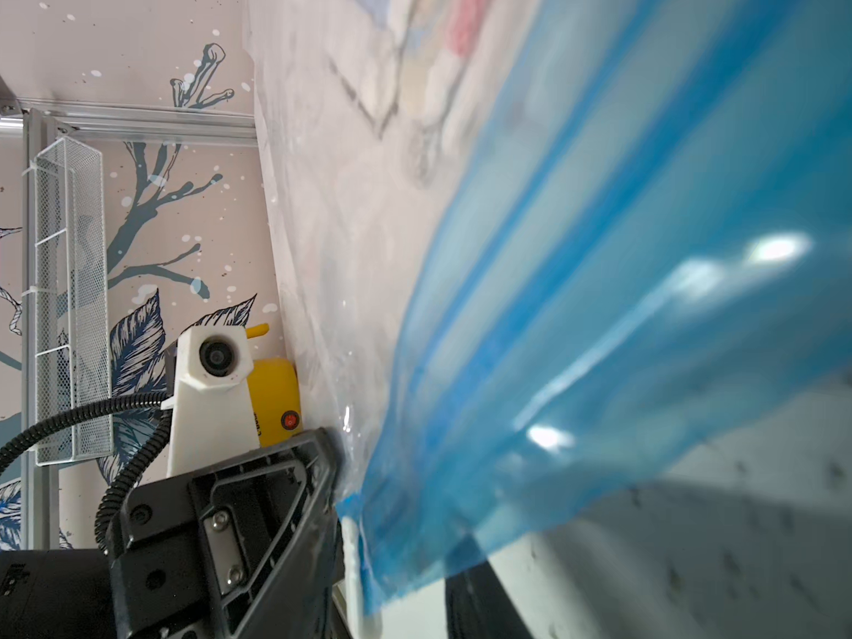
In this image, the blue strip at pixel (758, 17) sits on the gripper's right.
